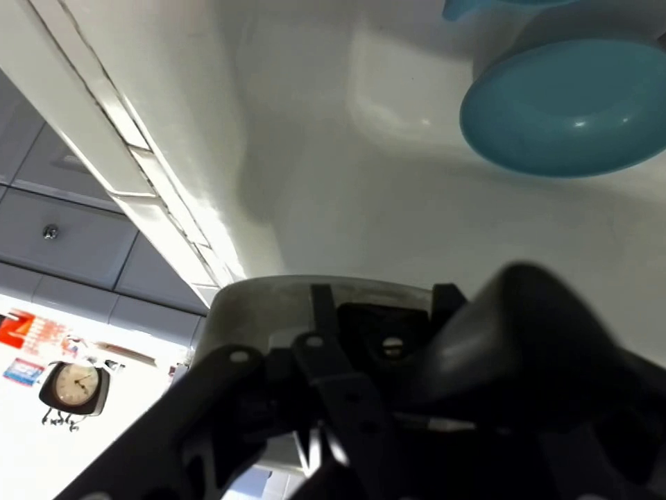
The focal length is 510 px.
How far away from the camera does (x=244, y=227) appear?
306mm

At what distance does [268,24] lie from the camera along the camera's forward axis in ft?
0.72

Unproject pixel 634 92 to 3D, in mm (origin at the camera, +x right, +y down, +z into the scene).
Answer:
(206, -108, 367)

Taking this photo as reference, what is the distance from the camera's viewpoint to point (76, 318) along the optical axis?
0.89 m

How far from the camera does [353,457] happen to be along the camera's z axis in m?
0.08

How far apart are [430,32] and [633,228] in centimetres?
24.5

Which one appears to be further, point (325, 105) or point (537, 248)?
point (537, 248)

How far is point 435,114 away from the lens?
448 millimetres

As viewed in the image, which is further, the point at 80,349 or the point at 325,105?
the point at 80,349

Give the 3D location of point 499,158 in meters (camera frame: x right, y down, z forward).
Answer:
(0.136, -0.075, 0.430)

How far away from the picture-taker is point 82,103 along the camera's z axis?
20.0 centimetres

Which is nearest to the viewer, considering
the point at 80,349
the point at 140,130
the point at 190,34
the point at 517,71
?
the point at 190,34

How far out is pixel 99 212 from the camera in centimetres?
93.7

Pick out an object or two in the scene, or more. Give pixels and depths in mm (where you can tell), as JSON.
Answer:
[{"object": "teal bowl", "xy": [580, 107], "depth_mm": 397}, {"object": "blurred handle", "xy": [531, 334]}, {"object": "sink", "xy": [402, 207], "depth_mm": 459}]

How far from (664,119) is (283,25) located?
10.93 inches

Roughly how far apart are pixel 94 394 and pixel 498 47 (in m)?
1.31

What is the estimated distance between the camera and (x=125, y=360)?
50.14 inches

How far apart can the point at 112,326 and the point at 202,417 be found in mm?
861
